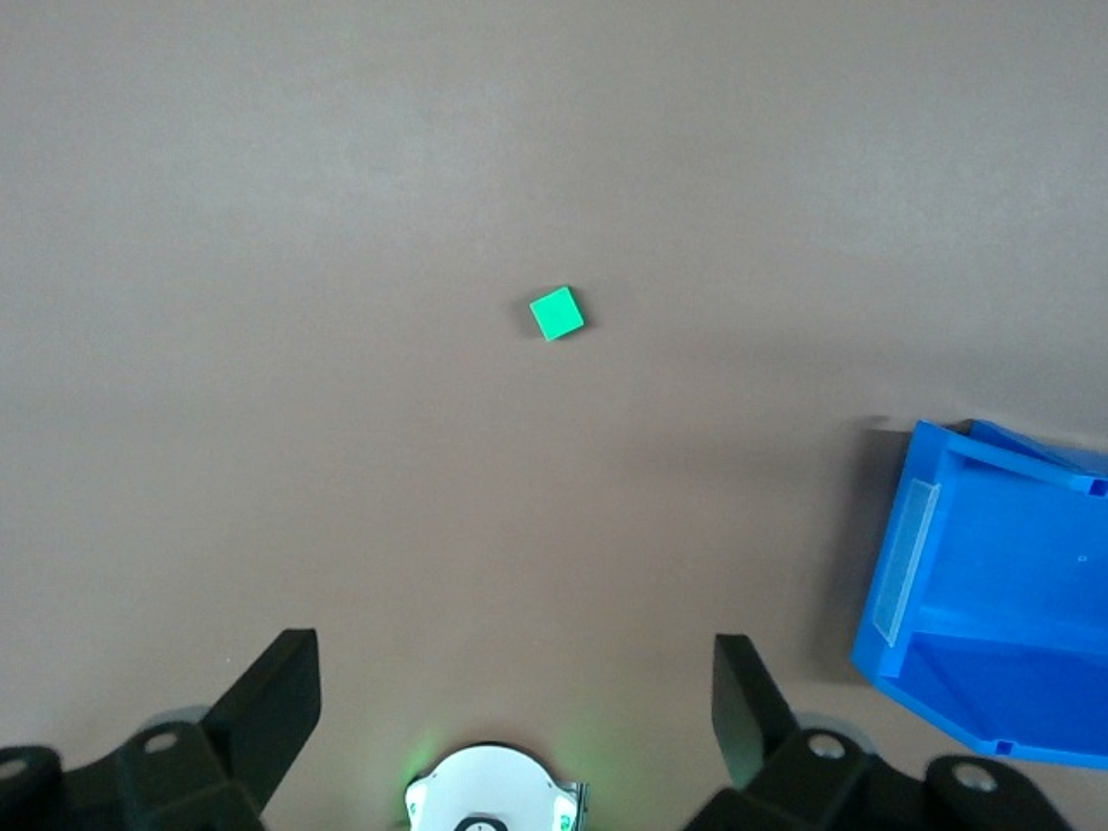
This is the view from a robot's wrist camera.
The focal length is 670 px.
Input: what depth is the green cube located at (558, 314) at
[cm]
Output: Estimated at 56 cm.
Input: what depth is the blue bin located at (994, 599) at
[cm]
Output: Estimated at 63 cm.
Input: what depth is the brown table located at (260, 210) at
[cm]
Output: Estimated at 58 cm.
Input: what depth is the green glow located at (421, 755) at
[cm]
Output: Estimated at 71 cm.
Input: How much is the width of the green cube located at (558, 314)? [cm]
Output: 4 cm, roughly.
